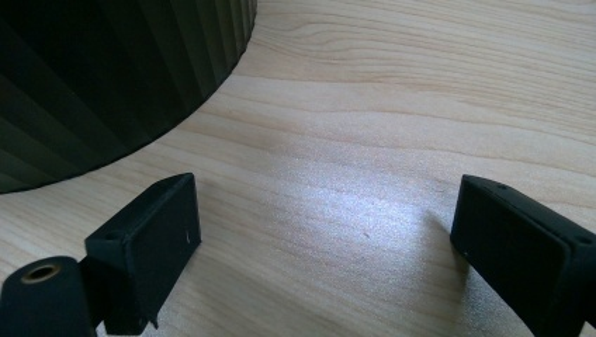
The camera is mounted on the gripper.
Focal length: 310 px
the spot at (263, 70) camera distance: 0.134 m
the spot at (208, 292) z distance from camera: 0.092 m
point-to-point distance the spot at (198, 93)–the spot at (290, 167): 0.046 m
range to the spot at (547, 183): 0.109 m
